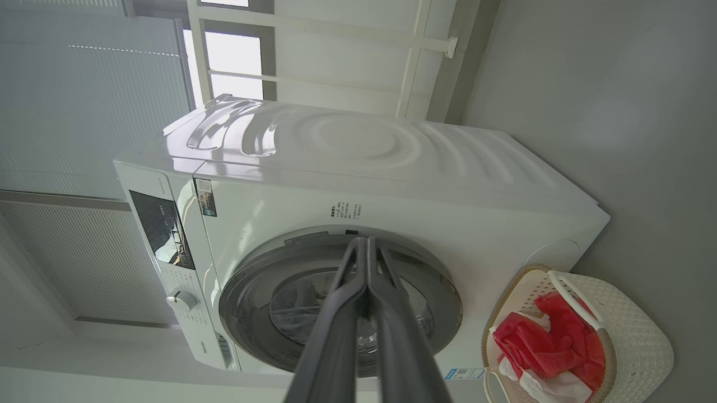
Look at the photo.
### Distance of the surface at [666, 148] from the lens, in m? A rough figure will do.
0.38

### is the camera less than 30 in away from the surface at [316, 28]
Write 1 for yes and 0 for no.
0

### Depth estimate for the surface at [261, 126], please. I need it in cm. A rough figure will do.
57

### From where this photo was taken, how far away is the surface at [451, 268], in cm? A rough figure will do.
50

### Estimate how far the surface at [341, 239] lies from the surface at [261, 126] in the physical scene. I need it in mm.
307

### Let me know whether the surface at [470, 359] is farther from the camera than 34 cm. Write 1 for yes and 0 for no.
1

